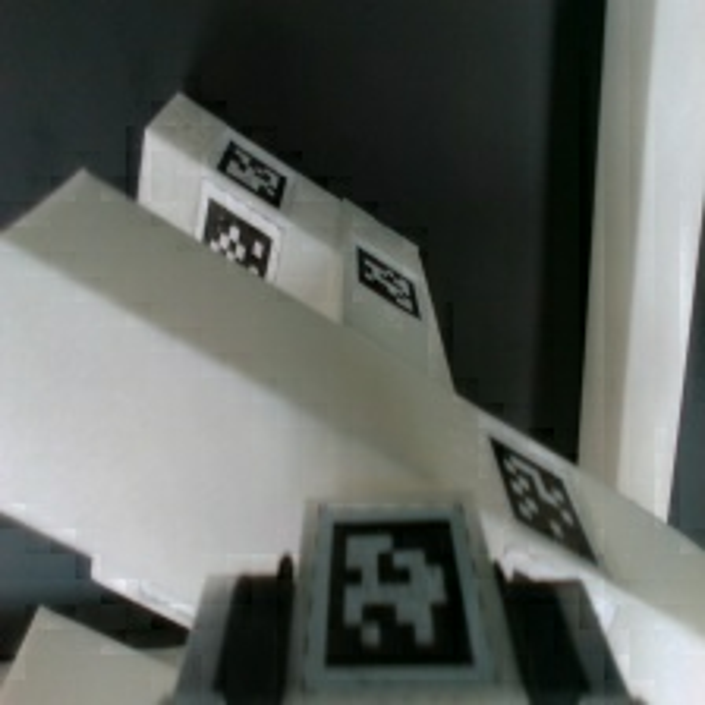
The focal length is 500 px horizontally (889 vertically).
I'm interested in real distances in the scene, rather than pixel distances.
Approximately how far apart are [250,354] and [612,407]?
0.448ft

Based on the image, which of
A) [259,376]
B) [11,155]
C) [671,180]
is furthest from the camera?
[11,155]

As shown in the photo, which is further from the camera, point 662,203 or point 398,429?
point 662,203

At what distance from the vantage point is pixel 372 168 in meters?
0.180

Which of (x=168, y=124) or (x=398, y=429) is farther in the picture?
(x=168, y=124)

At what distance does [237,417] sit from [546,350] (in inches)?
5.71

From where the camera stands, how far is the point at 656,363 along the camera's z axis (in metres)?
0.165

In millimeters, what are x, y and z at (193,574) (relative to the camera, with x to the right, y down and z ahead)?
(-32, 25, 96)

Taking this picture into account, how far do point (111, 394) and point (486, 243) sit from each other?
0.454 feet

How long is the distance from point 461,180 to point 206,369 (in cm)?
12.0

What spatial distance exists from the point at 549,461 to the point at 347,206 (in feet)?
0.289

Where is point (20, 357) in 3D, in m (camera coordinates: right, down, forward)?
(-0.057, 0.001, 0.085)

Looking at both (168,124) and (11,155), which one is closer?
(168,124)

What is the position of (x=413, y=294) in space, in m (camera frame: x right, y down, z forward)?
(0.018, -0.009, 0.159)

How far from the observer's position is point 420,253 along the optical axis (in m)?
0.188

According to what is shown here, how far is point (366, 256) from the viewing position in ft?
0.527

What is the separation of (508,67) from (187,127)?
109mm

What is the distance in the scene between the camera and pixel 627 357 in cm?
16.5

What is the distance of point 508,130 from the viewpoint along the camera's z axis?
179mm

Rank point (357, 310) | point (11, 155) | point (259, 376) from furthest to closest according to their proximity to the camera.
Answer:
point (11, 155)
point (357, 310)
point (259, 376)

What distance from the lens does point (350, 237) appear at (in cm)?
16.4

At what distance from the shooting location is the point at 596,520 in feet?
0.389

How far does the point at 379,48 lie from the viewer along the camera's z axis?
6.76 inches
